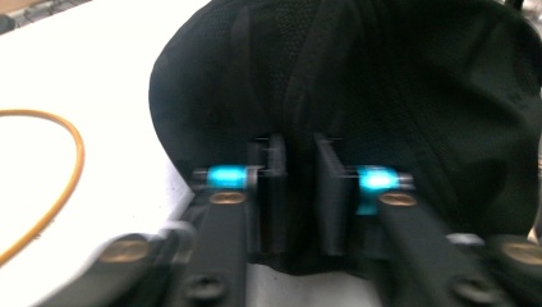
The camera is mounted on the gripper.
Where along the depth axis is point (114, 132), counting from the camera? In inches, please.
8.5 in, roughly.
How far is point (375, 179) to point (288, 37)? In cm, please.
About 5.5 cm.
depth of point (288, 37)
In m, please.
I'd estimate 0.094 m.
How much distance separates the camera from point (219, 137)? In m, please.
0.115 m, roughly.
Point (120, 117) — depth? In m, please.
I'd say 0.228 m.
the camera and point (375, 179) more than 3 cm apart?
Yep.
